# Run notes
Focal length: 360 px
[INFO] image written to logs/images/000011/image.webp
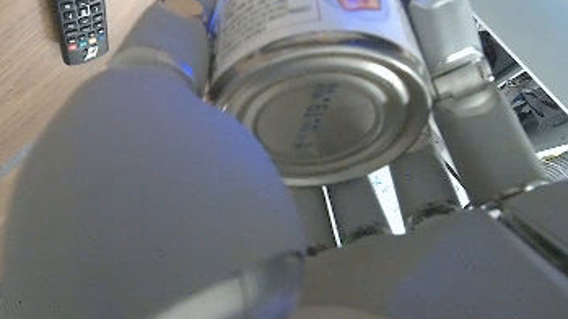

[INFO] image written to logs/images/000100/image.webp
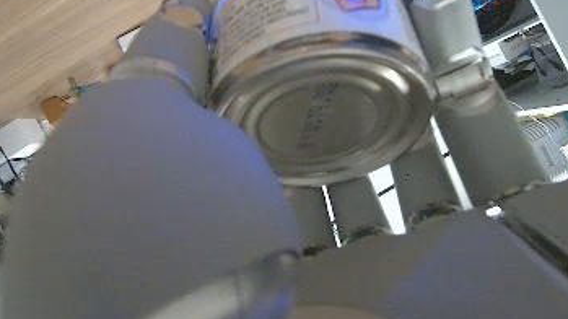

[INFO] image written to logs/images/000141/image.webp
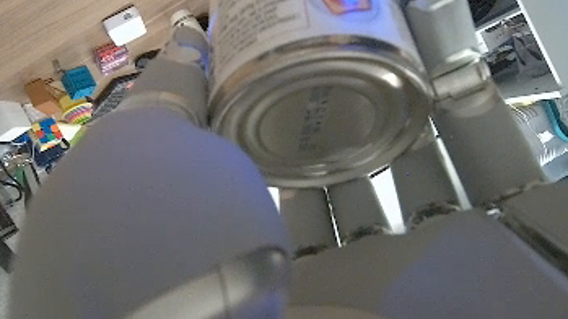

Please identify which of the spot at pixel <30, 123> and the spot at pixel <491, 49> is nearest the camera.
The spot at pixel <30, 123>.
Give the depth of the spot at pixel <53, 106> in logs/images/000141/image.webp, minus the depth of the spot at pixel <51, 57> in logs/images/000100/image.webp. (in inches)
10.3 inches.
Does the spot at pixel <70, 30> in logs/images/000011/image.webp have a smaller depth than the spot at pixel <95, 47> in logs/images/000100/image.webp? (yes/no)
Yes.
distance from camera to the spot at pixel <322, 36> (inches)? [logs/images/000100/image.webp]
Approx. 3.3 inches.
